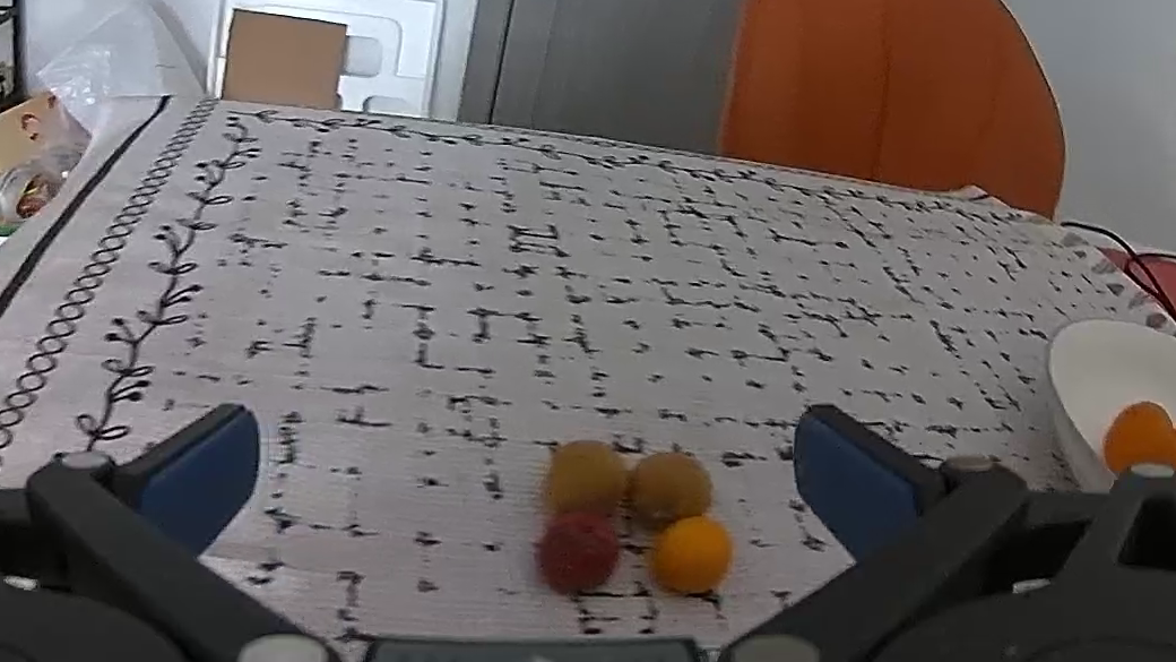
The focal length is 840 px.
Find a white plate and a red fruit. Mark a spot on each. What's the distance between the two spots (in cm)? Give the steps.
White plate: at (1101, 363), depth ≈ 35.8 cm
Red fruit: at (580, 547), depth ≈ 22.9 cm
Gap in the image plane ≈ 28.1 cm
Depth gap = 35.8 - 22.9 = 12.9 cm
Distance = √(gap in the image plane² + depth gap²) = √(28.1² + 12.9²) = 30.9 cm
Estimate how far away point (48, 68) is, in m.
1.474
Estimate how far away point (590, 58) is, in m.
1.778
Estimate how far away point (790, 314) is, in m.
0.394
